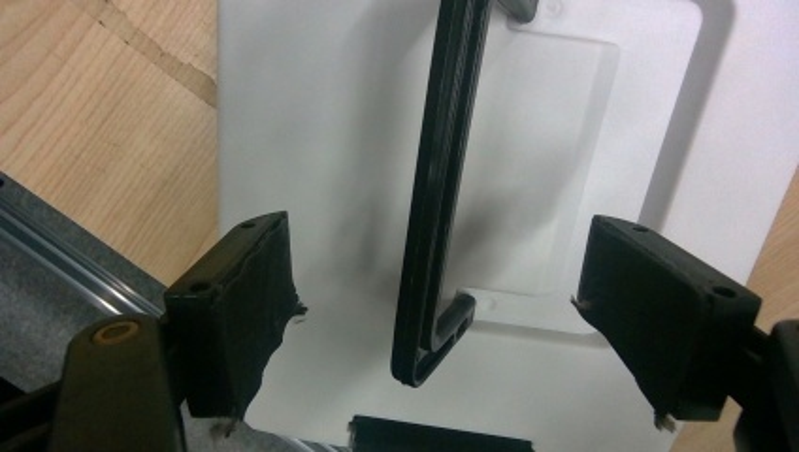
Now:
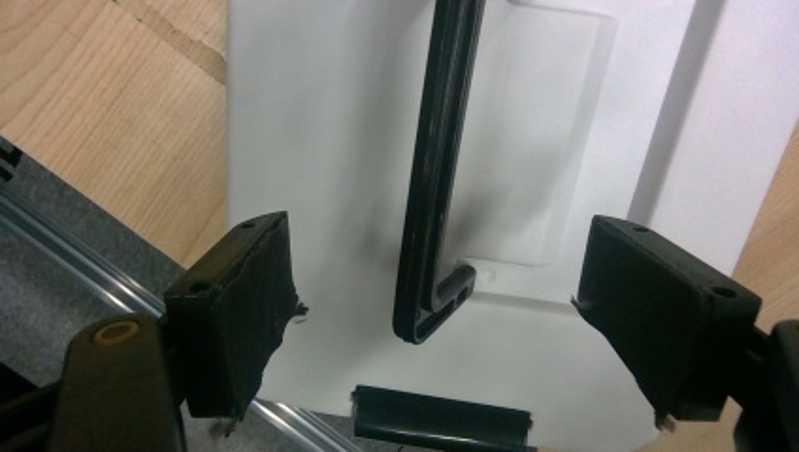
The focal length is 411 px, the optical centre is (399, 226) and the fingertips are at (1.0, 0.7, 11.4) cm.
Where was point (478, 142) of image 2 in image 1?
[483, 149]
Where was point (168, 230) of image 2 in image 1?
[159, 256]
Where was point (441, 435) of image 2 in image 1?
out of view
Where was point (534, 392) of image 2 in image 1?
[533, 418]
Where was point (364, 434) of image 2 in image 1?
out of view
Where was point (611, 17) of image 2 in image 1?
[613, 44]
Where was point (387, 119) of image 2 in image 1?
[385, 141]
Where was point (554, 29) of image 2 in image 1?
[556, 53]
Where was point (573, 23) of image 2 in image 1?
[575, 48]
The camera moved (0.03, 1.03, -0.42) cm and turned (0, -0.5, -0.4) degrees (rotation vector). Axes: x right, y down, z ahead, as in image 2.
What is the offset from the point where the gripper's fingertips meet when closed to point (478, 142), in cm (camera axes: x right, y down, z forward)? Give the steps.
Match in image 1: (483, 149)
Lens distortion: small
Without the rotation = (483, 149) rotated by (0, 0.5, 0.4) degrees = (487, 149)
Disparity in x = 487 - 478 = 9 px, too small to triangulate
Depth: about 13.7 cm
Right of the camera = (x - centre x) * depth / focal length = (478 - 399) * 13.7 / 411 = 2.6 cm
Down from the camera = (y - centre y) * depth / focal length = (142 - 226) * 13.7 / 411 = -2.8 cm
From the fingertips = (right, down, depth) - fingertips = (2.6, -2.8, 13.7) - (1.0, 0.7, 11.4) = (1.6, -3.5, 2.3) cm
Would closing now pinch that exact spot? no
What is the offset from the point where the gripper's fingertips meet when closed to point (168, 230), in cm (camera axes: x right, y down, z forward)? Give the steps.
Match in image 1: (159, 256)
Lens distortion: small
Without the rotation = (159, 256) rotated by (0, 0.5, 0.4) degrees = (164, 254)
Disparity in y = 254 - 230 = 24 px
Pixels from centre = 254 - 226 = 28 px
Depth = (focal length * move down - pixels from centre * move ahead) / disparity = (411 * 1.03 - 28 * (-0.42)) / 24 = (423.33 - (-11.76)) / 24 = 435.09 / 24 = 18.1 cm
Right of the camera = (x - centre x) * depth / focal length = (168 - 399) * 18.1 / 411 = -10.2 cm
Down from the camera = (y - centre y) * depth / focal length = (230 - 226) * 18.1 / 411 = 0.2 cm
From the fingertips = (right, down, depth) - fingertips = (-10.2, 0.2, 18.1) - (1.0, 0.7, 11.4) = (-11.2, -0.5, 6.7) cm
Would closing now pinch that exact spot? no
